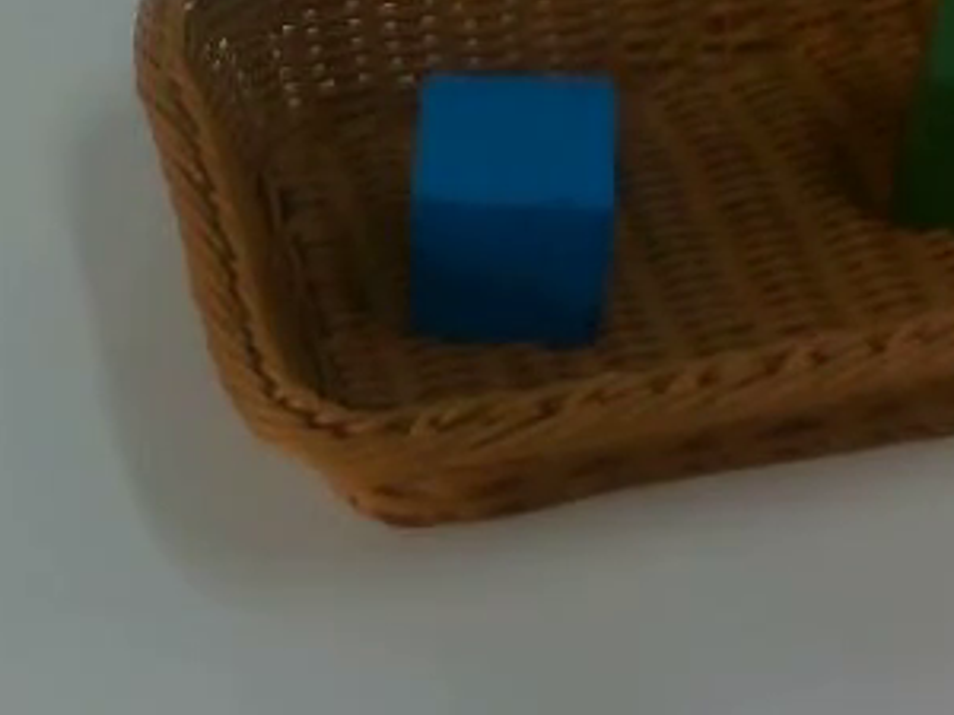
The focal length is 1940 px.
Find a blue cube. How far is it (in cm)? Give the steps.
Pixel: (516, 182)
Edges: (513, 77), (513, 341)
Span in the image = 341 - 77 = 264 px
True span ≈ 6.8 cm
Depth = focal length * true span / span in the image = 1940 * 6.8 / 264 = 50.0 cm
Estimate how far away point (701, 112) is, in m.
0.572
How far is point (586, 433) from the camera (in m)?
0.436
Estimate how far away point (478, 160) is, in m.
0.489
